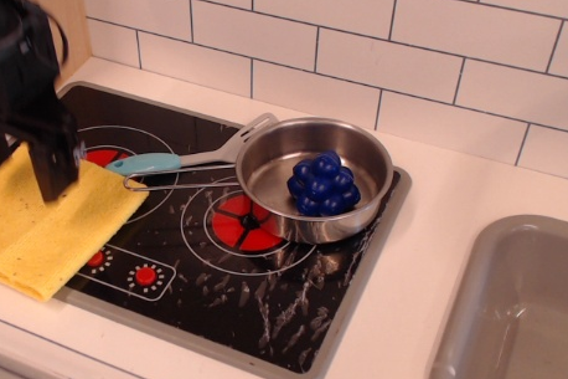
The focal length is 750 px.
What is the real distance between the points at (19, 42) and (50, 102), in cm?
3.8
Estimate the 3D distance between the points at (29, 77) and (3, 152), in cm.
8.6
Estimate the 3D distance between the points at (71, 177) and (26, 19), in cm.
10.1
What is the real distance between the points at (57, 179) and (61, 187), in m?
0.010
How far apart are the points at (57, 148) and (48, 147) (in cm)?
0.5
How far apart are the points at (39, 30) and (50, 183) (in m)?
0.088
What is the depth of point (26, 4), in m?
0.419
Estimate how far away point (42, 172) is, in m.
0.442
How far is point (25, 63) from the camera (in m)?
0.420
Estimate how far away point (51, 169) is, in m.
0.435
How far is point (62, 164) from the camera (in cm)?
44.0
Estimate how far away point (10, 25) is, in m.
0.402
